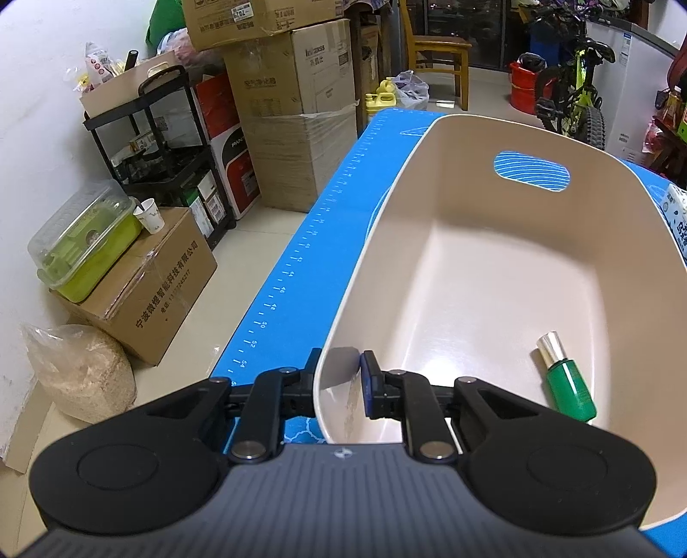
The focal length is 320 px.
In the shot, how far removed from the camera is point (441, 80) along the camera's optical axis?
2.026 m

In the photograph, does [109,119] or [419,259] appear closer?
[419,259]

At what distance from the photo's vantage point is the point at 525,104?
1.614 m

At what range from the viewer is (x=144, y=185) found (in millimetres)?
770

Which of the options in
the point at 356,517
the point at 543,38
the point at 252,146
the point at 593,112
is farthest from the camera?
the point at 543,38

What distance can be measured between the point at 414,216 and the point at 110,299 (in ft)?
2.378

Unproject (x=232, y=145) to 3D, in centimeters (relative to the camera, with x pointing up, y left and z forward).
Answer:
(44.2, 37.6, 94.7)

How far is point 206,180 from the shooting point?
0.923m

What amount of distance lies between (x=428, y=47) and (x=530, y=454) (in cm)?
198.8

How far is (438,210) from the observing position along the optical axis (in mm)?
311

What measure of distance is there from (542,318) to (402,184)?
176 mm

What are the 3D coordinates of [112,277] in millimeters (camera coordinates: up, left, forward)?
(4, 592, 655)

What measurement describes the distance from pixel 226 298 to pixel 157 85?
2.065 ft

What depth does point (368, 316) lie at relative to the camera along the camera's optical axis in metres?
0.159

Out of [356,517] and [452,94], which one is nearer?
[356,517]

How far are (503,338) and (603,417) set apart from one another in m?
0.115

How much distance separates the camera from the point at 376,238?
0.505 ft

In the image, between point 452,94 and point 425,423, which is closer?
point 425,423

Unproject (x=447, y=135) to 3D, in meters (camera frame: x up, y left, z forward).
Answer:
(0.131, -0.092, 0.260)

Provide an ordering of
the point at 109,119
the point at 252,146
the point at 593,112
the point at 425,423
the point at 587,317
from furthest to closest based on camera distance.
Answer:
the point at 252,146, the point at 109,119, the point at 593,112, the point at 587,317, the point at 425,423

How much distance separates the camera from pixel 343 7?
0.793 m

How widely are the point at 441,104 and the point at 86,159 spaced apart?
73.93 inches

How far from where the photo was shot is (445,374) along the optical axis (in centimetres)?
22.3
